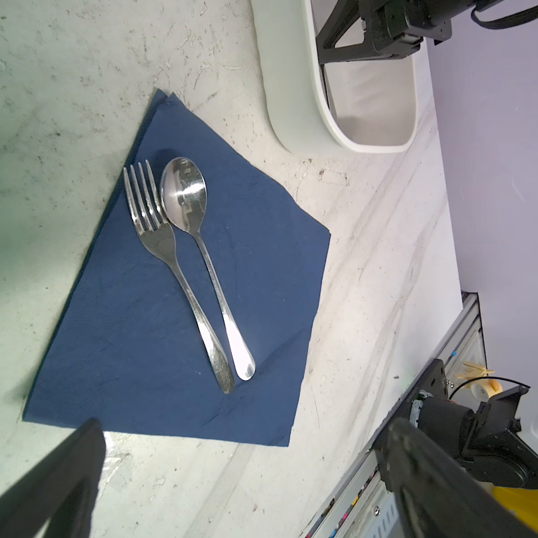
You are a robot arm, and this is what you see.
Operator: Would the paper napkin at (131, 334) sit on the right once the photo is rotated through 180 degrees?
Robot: yes
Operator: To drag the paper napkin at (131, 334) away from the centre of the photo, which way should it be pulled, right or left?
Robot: left
